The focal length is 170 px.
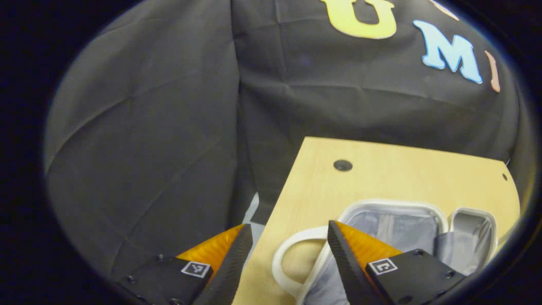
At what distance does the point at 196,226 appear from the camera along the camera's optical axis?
2.164 feet

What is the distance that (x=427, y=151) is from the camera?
45.6 cm

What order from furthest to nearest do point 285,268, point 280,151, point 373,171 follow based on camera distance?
point 280,151 > point 373,171 > point 285,268

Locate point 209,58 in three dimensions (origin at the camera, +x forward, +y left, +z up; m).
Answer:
(0.622, 0.302, 0.500)

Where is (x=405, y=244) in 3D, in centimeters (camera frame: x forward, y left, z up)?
(18.8, -25.2, -20.1)

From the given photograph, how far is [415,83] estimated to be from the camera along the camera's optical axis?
1.542 feet

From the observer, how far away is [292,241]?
0.900 feet

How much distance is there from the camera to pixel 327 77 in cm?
68.1

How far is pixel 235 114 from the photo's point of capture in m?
0.902

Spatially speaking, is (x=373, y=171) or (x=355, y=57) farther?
(x=355, y=57)

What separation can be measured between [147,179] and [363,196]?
2.218 feet

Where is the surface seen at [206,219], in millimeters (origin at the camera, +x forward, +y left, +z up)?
(729, 335, -378)

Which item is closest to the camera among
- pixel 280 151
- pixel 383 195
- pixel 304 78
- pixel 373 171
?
pixel 383 195

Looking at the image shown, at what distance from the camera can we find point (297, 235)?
11.05 inches

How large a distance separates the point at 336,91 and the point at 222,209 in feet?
3.040

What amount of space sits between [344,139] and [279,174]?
1.723ft

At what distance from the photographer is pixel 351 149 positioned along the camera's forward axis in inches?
21.45

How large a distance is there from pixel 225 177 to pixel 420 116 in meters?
1.077

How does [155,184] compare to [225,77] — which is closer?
[155,184]

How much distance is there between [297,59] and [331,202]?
73.6cm

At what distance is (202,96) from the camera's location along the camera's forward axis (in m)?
0.652

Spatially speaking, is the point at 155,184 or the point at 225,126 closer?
the point at 155,184

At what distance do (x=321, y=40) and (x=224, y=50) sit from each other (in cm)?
49.1
